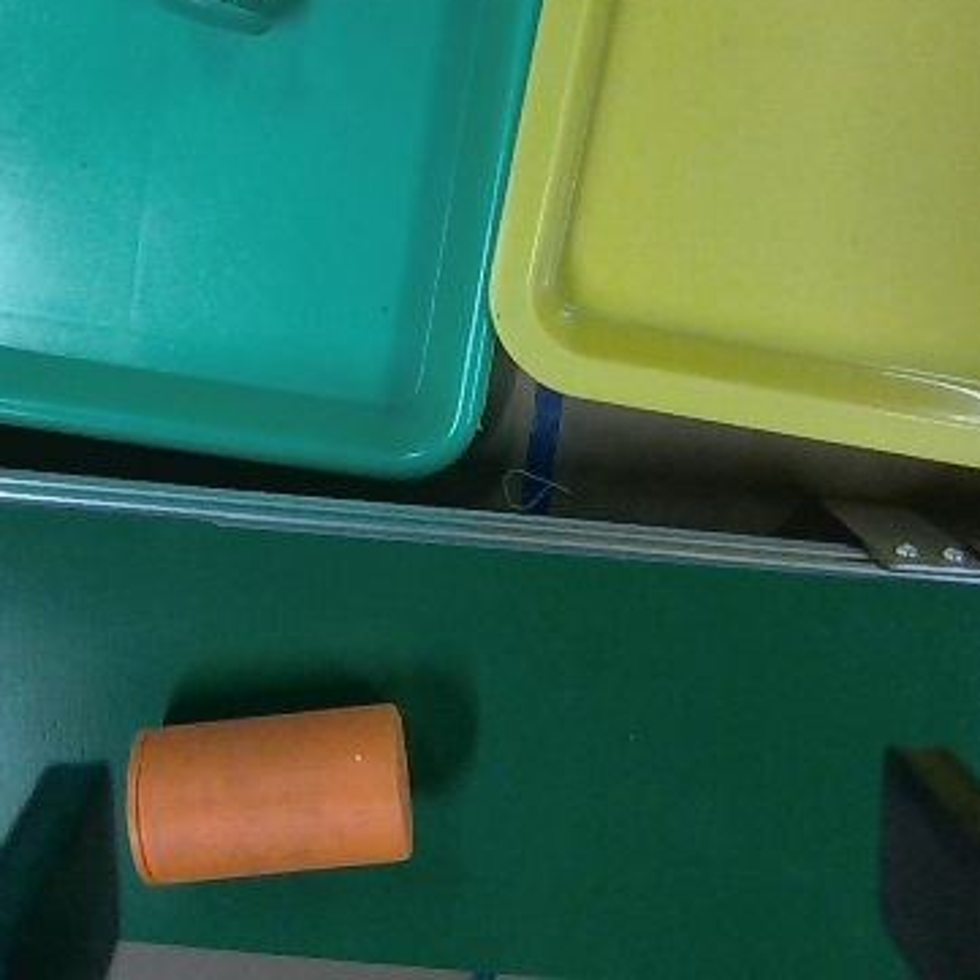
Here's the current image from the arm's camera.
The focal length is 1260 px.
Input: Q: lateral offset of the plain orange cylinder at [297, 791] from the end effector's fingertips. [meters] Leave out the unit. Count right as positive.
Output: -0.043
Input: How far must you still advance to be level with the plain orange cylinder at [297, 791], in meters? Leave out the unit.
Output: 0.200
